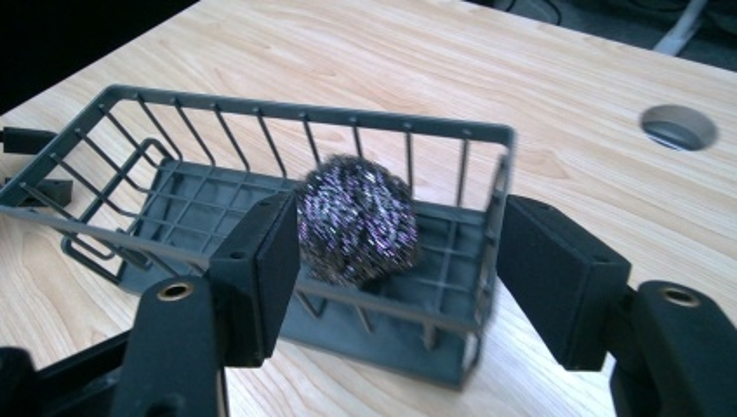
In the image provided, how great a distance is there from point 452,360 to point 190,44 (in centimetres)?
44.0

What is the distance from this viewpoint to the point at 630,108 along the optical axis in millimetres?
296

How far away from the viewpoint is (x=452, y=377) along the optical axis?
0.619ft

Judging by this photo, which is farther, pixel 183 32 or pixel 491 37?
pixel 183 32

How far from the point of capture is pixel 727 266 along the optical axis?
0.715 ft

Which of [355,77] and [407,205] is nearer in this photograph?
[407,205]

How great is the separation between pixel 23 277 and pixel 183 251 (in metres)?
0.227

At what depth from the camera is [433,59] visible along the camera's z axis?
0.364 meters

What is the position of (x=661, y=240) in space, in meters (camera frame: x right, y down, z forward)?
(0.181, 0.020, 0.232)

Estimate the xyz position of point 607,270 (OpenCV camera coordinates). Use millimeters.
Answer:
(43, 11, 67)

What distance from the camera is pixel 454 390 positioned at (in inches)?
7.83

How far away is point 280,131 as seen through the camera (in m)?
0.334

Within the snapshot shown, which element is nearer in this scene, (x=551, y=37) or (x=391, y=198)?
(x=391, y=198)

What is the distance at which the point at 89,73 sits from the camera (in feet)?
1.399

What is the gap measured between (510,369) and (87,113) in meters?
0.271

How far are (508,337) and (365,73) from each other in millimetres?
266

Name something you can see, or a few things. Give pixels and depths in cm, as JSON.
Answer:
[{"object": "basket", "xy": [303, 112], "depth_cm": 19.0}, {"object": "shiny steel-wool scrubber", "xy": [357, 223], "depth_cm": 16.8}]

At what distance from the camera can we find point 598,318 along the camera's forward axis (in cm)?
7.0
